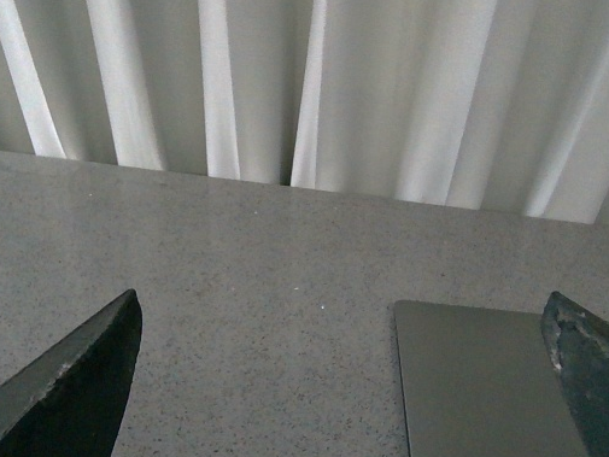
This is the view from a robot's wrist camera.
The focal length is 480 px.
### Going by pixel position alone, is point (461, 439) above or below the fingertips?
below

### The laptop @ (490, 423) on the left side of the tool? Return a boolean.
false

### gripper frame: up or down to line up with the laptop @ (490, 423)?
down

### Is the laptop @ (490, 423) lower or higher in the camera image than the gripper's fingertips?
lower

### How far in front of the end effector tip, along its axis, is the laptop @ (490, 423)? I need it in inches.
6.7

